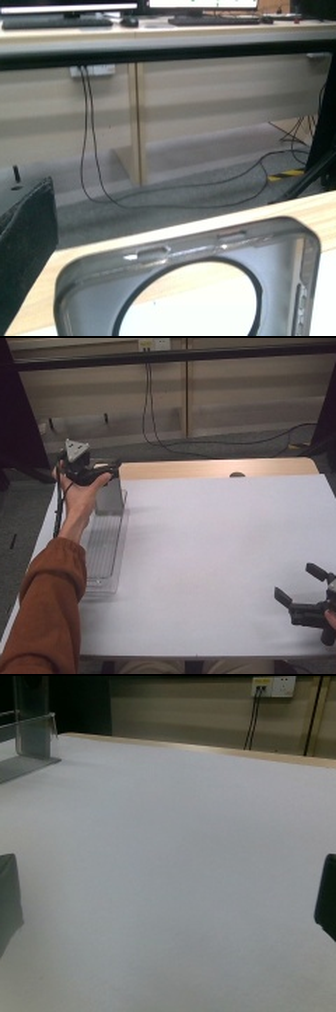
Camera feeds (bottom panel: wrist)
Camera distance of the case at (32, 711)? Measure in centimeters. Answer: 44.6 cm
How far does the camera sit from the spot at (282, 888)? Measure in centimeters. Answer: 21.9 cm
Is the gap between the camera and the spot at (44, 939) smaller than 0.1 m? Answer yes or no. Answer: No
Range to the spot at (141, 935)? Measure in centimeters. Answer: 18.4 cm
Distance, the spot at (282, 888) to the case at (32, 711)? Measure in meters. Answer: 0.433 m
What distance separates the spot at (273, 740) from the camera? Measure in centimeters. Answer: 148.9 cm
